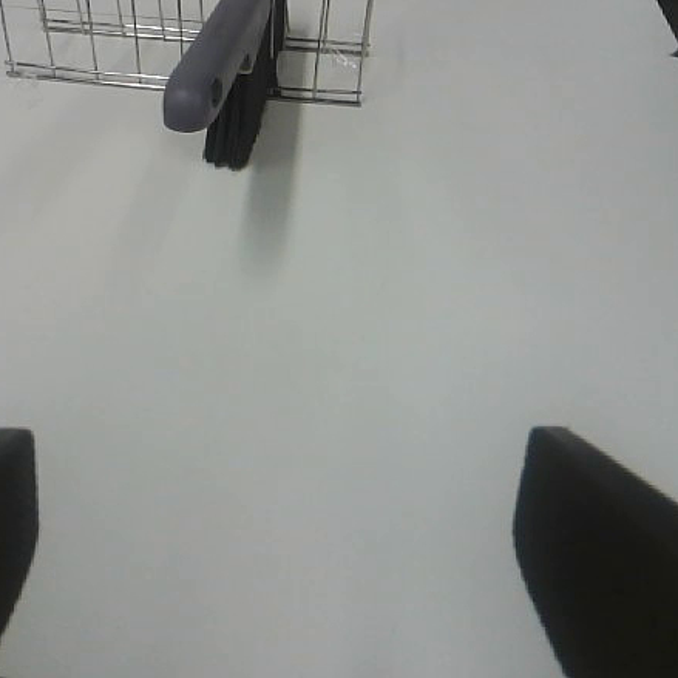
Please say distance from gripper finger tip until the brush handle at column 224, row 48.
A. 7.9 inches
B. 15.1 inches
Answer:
B. 15.1 inches
